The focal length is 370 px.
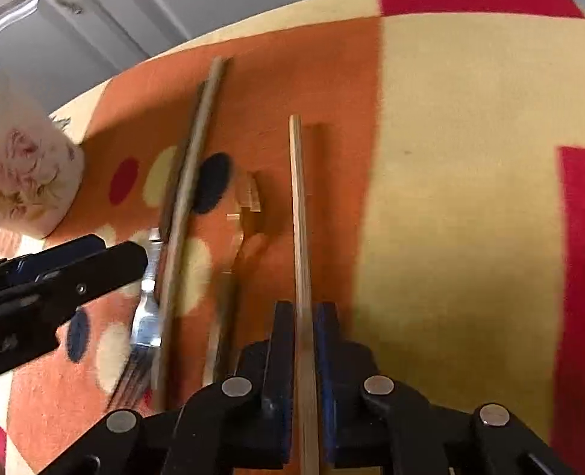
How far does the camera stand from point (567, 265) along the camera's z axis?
11.0cm

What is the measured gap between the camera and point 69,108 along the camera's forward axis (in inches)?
13.17

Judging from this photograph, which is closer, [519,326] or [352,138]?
[519,326]

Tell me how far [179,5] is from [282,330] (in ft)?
1.806

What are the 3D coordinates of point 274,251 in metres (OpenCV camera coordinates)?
(-0.008, 0.006, 0.164)

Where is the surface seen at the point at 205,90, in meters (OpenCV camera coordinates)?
(-0.057, -0.096, 0.224)

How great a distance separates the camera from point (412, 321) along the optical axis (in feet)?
0.427

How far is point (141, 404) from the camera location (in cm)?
16.2

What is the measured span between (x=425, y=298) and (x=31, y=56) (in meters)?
0.781

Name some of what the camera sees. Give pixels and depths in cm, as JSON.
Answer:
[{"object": "holder", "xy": [15, 171], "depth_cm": 20.2}]

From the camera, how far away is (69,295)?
125 mm

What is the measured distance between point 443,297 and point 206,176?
138 millimetres

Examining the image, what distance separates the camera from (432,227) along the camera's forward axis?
0.139 meters

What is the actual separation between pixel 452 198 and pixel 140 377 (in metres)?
0.169

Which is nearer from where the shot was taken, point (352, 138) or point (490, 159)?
point (490, 159)

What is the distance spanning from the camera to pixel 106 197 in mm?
236

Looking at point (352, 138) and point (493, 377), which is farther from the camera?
point (352, 138)

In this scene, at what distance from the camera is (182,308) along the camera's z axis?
6.85 inches
